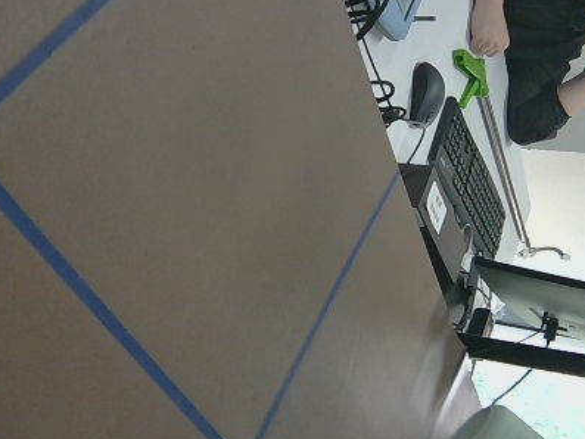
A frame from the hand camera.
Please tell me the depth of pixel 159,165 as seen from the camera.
Approximately 0.515 metres
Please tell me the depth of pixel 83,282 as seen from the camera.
Approximately 0.472 metres
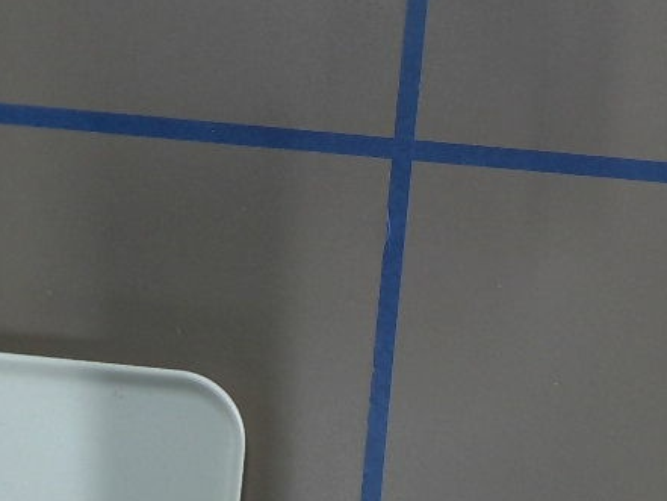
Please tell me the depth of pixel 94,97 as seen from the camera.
Approximately 0.351 metres
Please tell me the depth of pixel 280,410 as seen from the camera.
Approximately 0.346 metres
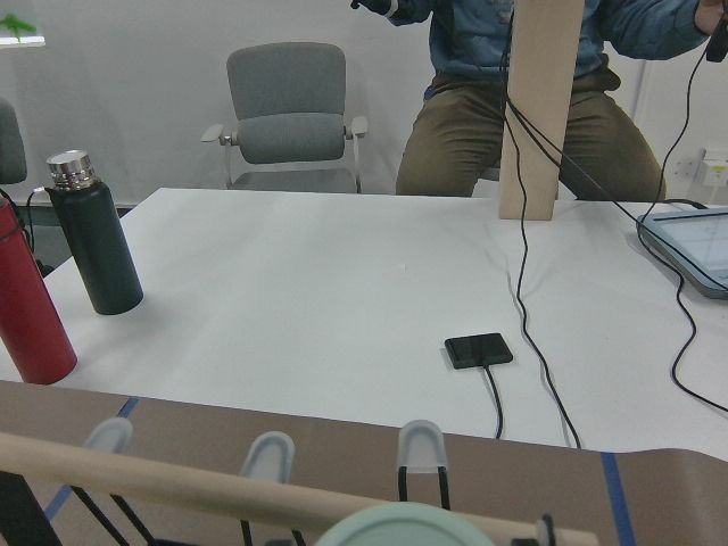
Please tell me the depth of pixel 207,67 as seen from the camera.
Approximately 2.204 metres
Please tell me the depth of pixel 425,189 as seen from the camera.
Approximately 1.131 metres
